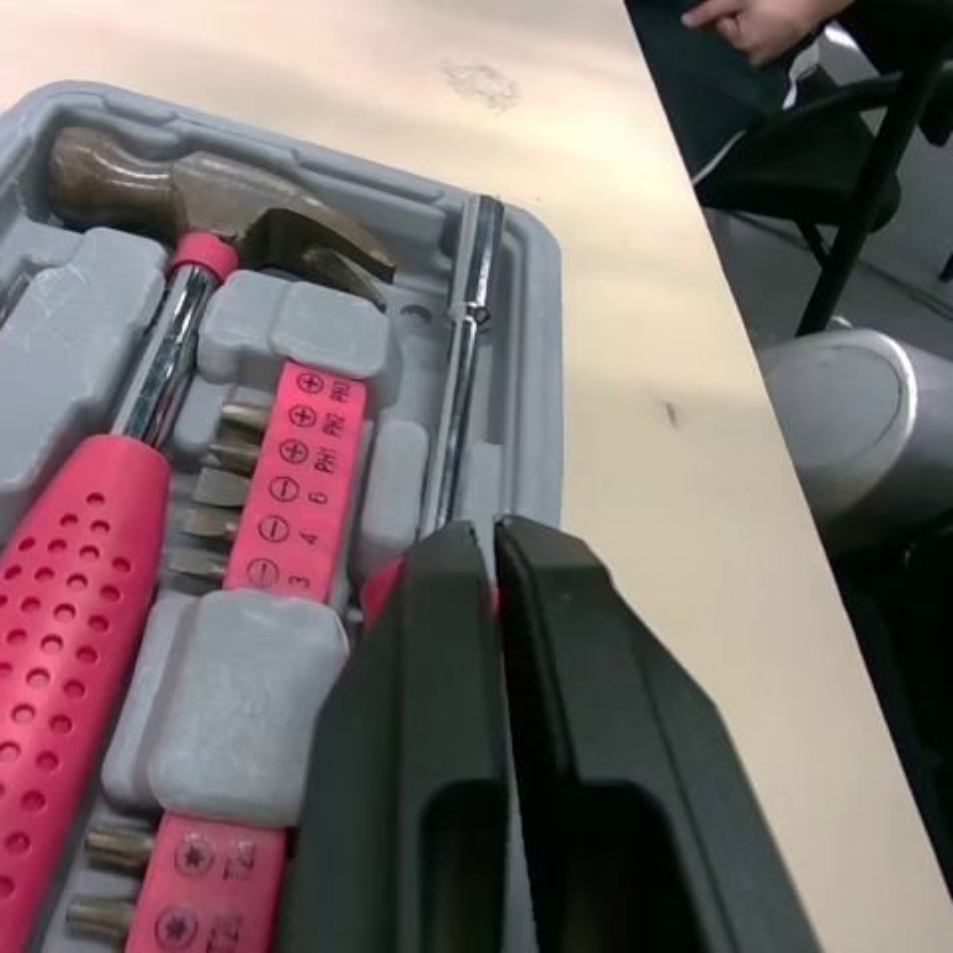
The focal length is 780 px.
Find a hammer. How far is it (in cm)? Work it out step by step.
Position in the image: (272, 219)
Opposite edges: (49, 164), (389, 255)
Apparent span = sqrt((389 - 49)^2 + (255 - 164)^2) = 352 px
Actual span: about 7.1 cm
Distance = focal length * actual span / apparent span = 780 * 7.1 / 352 = 15.7 cm
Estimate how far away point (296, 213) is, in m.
0.160
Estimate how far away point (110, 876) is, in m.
0.092
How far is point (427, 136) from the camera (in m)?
0.247
